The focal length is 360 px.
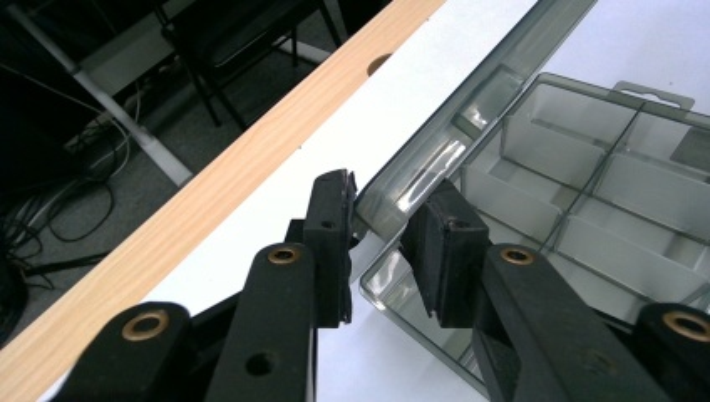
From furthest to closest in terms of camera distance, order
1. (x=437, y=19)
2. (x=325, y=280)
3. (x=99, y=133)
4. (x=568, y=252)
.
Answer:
(x=99, y=133)
(x=437, y=19)
(x=568, y=252)
(x=325, y=280)

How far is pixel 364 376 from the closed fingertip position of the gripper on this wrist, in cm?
14.1

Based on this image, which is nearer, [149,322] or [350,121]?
[149,322]

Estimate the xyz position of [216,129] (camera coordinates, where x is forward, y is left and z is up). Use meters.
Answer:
(1.508, 0.575, 0.297)

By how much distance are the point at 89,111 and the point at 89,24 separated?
1.185 ft

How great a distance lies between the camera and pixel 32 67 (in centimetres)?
131.5

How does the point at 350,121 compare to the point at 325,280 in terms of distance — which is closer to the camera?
the point at 325,280

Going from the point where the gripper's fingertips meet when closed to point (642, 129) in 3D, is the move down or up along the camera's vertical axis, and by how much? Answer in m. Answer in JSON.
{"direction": "up", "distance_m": 0.047}

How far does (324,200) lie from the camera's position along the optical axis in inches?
3.62

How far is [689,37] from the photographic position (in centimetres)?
28.9

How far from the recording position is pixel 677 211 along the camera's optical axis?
19.9 cm

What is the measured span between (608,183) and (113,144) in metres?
1.90

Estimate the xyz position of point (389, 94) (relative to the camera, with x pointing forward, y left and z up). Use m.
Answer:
(0.342, -0.032, 0.100)

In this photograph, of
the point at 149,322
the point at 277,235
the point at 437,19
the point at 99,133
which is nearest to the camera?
the point at 149,322

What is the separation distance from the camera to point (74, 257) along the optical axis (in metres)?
1.29

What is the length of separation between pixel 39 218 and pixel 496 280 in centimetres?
191.0

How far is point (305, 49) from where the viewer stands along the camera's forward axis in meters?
1.66

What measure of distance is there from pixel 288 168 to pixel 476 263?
260 millimetres

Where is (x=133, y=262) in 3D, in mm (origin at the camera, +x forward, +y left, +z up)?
(338, 208, -57)

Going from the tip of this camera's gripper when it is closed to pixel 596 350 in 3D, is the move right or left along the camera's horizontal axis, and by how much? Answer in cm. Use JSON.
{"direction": "right", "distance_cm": 2.4}

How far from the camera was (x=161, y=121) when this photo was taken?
1642 mm

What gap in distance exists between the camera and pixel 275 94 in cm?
155.3

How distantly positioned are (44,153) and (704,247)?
5.372 feet

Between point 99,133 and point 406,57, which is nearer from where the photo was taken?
point 406,57

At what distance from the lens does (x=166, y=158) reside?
1.44 metres

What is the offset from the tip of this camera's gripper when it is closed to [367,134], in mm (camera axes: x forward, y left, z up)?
(209, -1, 60)

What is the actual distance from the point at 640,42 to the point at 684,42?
0.03m
